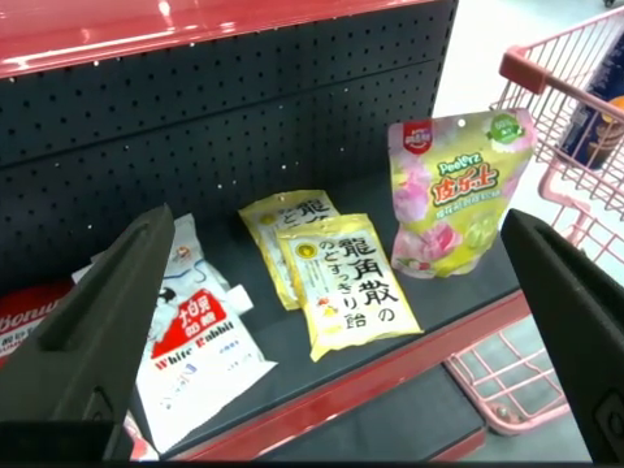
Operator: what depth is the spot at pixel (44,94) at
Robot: In this image, the depth of the spot at pixel (44,94) is roughly 422 millimetres.
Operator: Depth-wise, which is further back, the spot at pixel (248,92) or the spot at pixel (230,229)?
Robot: Comparing how far the spot at pixel (248,92) and the spot at pixel (230,229) are from the camera, the farther is the spot at pixel (230,229).
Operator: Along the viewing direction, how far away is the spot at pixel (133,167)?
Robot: Measured from the camera, the spot at pixel (133,167) is 511 millimetres away.
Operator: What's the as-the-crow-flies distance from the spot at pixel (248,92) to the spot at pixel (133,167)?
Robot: The vector from the spot at pixel (248,92) to the spot at pixel (133,167) has a length of 167 millimetres.
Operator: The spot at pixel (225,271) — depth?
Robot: From the viewpoint of this photo, the spot at pixel (225,271) is 553 millimetres away.
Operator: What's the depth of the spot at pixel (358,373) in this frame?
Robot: The spot at pixel (358,373) appears at a camera distance of 469 millimetres.
